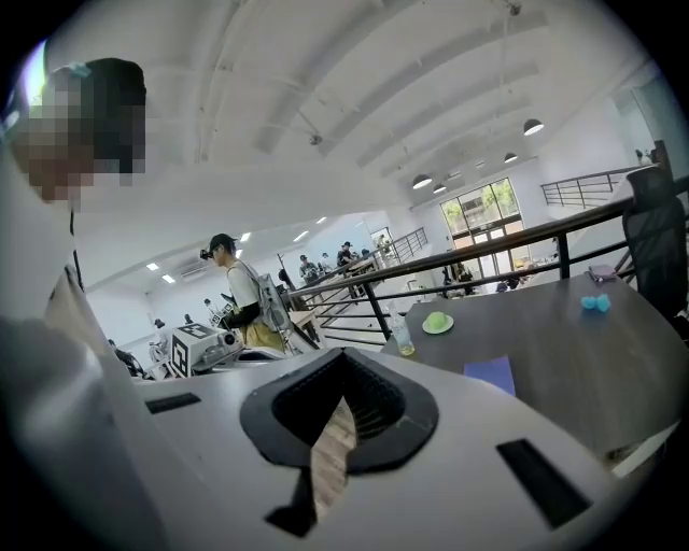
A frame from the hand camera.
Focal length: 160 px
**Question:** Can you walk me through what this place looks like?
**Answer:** It's a bright, white-walled indoor space with a high curved ceiling, hanging lamps and dark railings, seen through a wide fisheye lens. A dark table on the right holds a few small items, including a bottle and a plate. On the left, a person in a cap wears a backpack, and more people are visible in the background.

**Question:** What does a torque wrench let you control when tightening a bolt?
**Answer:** How much turning force is applied

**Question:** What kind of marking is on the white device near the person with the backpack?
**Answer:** A black-and-white square marker pattern

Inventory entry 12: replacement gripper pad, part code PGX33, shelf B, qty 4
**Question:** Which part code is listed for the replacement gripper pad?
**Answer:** PGX33

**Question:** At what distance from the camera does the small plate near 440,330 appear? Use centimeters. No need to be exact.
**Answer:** 62

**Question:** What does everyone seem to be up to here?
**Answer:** Working with wearable or robotic equipment

